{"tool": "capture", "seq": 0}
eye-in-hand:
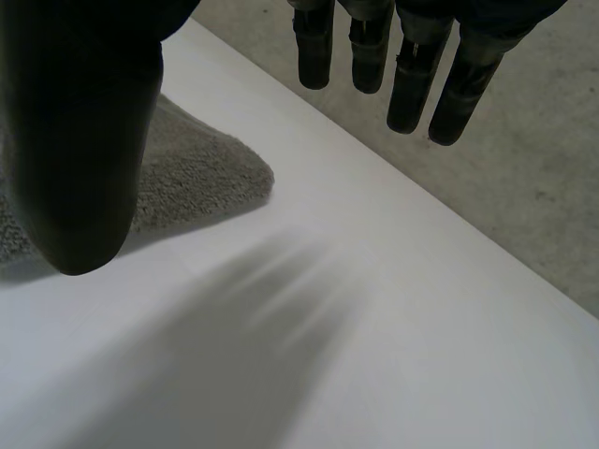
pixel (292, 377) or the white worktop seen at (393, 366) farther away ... white worktop seen at (393, 366)
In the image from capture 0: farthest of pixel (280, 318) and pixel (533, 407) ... pixel (533, 407)
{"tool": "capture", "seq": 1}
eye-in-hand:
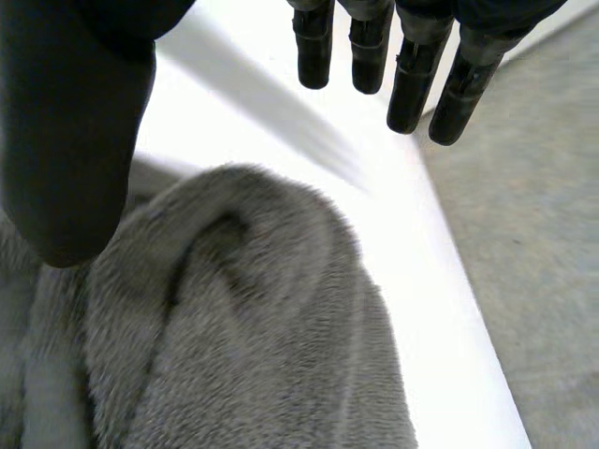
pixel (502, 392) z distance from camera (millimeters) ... 547
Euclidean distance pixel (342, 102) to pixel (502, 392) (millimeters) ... 508
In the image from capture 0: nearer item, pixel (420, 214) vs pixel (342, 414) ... pixel (342, 414)
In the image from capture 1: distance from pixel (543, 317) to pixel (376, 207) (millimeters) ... 349
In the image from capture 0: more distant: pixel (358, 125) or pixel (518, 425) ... pixel (358, 125)
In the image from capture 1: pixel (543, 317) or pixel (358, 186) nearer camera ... pixel (358, 186)
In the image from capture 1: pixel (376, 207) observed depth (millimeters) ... 493
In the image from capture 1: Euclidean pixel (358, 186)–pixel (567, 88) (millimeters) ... 498
